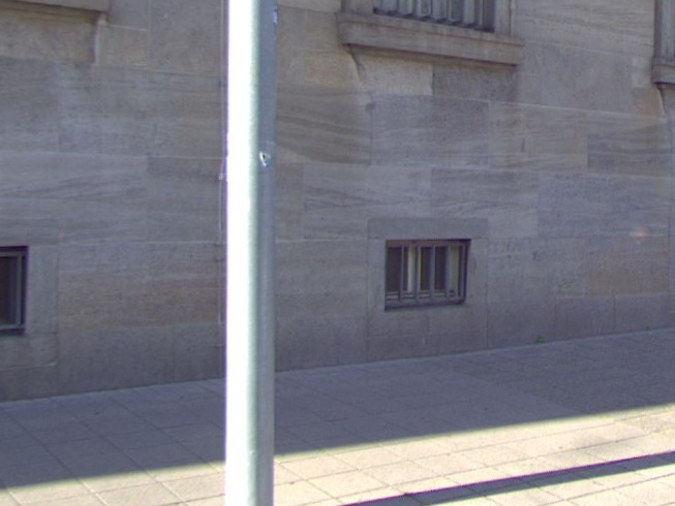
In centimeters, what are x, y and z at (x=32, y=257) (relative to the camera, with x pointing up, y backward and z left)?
(-2, -681, 180)

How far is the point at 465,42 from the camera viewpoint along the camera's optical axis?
813 cm

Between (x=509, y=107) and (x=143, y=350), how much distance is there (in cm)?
347

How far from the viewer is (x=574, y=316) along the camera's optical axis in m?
8.94

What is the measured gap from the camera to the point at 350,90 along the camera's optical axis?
7.79 m

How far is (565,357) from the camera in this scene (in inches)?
315

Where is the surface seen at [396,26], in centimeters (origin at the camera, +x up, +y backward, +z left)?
(166, -782, -46)

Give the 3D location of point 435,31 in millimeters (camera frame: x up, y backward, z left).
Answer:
(1670, -7994, -780)

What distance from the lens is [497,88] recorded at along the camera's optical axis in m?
8.44

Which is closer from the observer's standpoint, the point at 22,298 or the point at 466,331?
the point at 22,298

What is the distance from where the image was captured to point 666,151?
943cm

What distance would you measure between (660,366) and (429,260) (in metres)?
2.05

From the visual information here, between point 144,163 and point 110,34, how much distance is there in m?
0.81

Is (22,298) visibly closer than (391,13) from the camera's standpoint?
Yes

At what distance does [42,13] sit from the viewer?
6735mm

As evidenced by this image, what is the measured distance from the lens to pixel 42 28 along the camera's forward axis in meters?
6.77

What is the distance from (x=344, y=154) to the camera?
779 centimetres

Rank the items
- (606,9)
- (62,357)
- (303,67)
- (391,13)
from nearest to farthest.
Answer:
(62,357) → (303,67) → (391,13) → (606,9)

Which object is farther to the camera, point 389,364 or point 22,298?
point 389,364

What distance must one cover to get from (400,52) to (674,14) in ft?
10.2

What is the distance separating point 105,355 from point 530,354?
3133mm

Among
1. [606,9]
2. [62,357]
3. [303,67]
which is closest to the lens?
[62,357]

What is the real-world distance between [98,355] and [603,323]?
439cm
